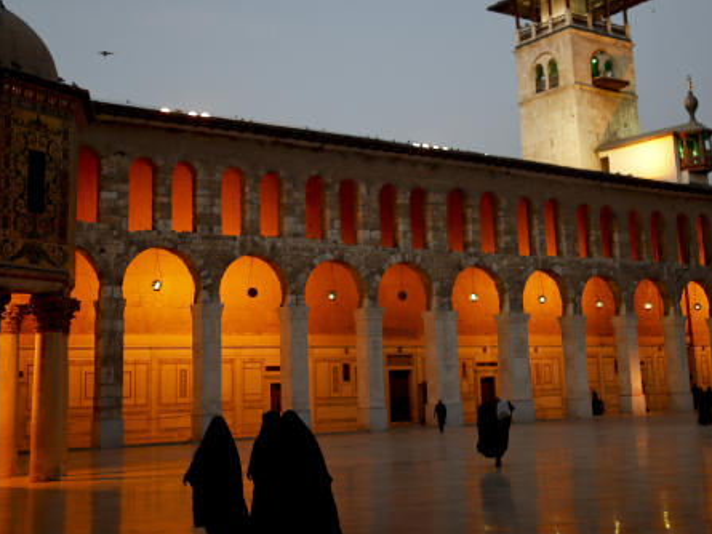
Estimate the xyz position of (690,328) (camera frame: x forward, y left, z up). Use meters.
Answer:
(45.94, -15.97, -2.91)

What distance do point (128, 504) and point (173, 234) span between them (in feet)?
51.4

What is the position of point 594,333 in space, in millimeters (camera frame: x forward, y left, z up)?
(43016, -10630, -2923)

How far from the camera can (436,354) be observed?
33.3 metres

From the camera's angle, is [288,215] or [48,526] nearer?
[48,526]

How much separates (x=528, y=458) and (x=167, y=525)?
9683 millimetres

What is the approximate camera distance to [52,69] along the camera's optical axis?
1844cm

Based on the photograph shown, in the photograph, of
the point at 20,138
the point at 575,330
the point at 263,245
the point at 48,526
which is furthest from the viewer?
the point at 575,330

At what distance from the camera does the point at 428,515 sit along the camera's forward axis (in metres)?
11.2

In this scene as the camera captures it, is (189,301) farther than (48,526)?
Yes

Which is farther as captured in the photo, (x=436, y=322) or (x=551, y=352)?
(x=551, y=352)

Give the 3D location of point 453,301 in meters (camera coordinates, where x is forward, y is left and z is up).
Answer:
(37.50, -3.80, -1.30)

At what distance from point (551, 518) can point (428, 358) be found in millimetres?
23005

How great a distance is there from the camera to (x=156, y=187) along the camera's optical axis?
28421 millimetres

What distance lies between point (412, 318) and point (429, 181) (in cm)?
666

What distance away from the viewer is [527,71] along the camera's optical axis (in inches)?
2078

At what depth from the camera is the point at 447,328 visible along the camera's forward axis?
33289 millimetres

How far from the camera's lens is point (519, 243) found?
117 feet

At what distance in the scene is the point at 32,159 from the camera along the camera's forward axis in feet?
56.4

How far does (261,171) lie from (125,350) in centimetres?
710

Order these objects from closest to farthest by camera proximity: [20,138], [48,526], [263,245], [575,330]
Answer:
[48,526] → [20,138] → [263,245] → [575,330]

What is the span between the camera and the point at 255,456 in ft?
32.0

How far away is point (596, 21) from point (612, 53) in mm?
2112
